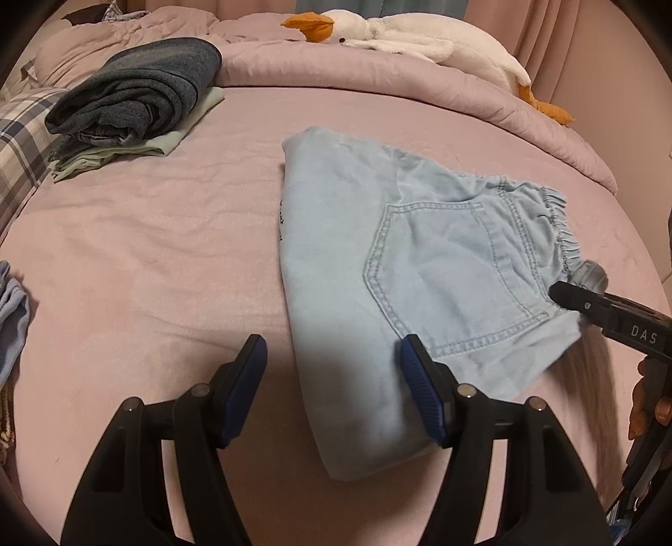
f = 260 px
The pink bed seen at (160, 261) appears at a camera distance of 13 centimeters.
Looking through the camera, the spot at (270, 214) is about 16 centimeters away.
Between the spot at (363, 91) and the spot at (379, 297), the one that lies farther from the camera is the spot at (363, 91).
In terms of distance to the camera, between the spot at (321, 184) and the spot at (140, 327) the larger belongs to the spot at (321, 184).
